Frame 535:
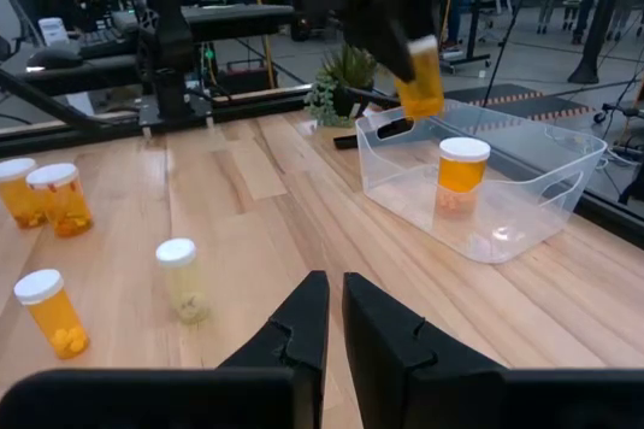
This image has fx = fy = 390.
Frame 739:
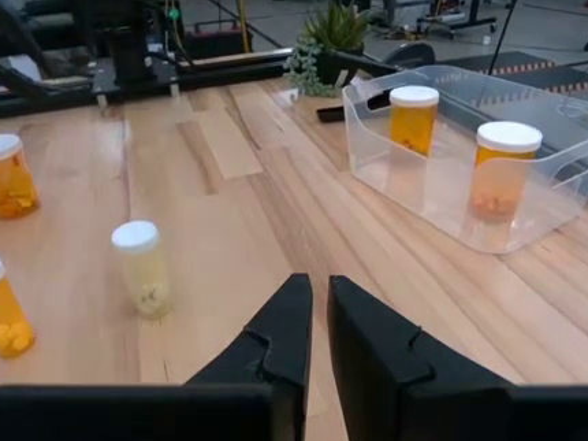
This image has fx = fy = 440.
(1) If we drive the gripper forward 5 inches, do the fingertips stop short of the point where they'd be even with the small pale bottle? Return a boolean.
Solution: true
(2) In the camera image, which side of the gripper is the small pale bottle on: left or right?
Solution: left
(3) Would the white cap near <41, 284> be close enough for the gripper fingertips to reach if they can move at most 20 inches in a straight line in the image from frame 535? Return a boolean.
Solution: true
